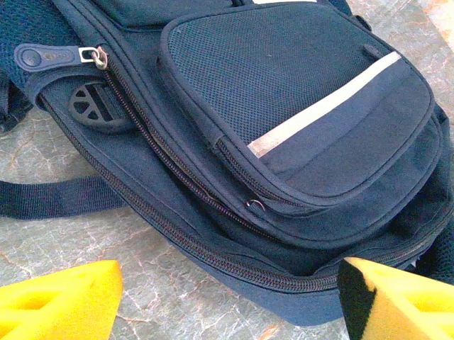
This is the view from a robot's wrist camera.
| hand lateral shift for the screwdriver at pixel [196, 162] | screwdriver not found |
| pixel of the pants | no pants visible |
| dark strap (x, y) | [56, 199] |
